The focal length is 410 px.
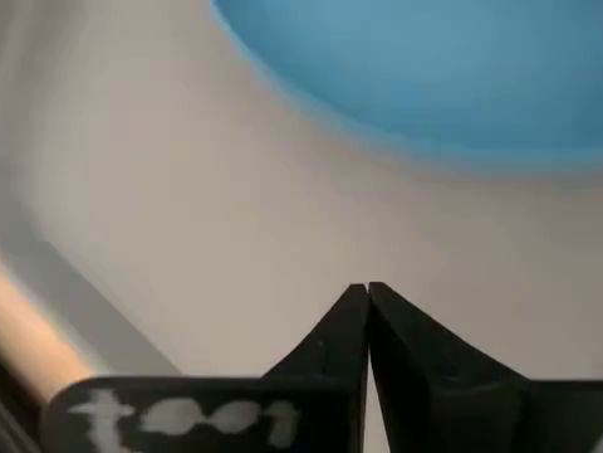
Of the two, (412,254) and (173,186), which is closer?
(412,254)

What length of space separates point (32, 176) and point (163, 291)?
0.124m

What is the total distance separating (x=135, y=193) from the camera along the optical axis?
231 millimetres

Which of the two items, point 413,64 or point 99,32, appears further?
point 99,32

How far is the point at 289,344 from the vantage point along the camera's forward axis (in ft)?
0.629

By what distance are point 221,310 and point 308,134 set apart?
98 mm

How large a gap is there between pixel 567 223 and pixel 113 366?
0.805 feet

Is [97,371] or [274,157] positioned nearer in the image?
[274,157]

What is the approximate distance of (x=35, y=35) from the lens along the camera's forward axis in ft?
0.813

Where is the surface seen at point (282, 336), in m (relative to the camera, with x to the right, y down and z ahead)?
(-0.009, 0.052, 0.193)

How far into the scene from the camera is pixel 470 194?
152mm

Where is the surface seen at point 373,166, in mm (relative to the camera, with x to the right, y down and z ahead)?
(31, -25, 170)

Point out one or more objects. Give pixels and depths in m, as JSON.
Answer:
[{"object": "tray floor", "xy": [155, 200], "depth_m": 0.225}]

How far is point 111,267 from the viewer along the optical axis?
0.796 feet

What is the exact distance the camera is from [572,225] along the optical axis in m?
0.138

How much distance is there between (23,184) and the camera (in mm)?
273

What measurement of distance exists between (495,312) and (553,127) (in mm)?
70

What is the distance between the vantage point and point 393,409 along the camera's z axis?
7.9cm
